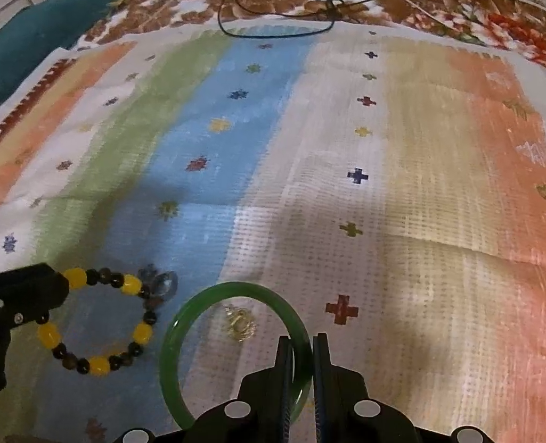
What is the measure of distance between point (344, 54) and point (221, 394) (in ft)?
1.364

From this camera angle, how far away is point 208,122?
0.330 meters

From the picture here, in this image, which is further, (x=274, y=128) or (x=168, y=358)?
(x=274, y=128)

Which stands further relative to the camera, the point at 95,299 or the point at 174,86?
the point at 174,86

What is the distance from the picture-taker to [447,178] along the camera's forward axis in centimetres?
24.6

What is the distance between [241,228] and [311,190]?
0.201ft

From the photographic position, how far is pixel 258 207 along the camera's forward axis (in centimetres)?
24.8

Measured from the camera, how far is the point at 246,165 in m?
0.280

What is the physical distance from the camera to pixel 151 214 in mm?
263

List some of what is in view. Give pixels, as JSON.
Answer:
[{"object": "green bangle", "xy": [202, 304]}]

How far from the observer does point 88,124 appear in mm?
377

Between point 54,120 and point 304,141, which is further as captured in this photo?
point 54,120

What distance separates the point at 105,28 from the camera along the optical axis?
638 mm

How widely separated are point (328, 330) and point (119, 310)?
148mm

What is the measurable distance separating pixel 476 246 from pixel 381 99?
7.66 inches

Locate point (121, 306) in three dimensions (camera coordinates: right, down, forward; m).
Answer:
(-0.112, 0.058, 0.216)

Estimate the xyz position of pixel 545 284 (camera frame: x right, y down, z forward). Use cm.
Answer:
(20.0, 3.9, 17.7)

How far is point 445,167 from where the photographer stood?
25.4cm
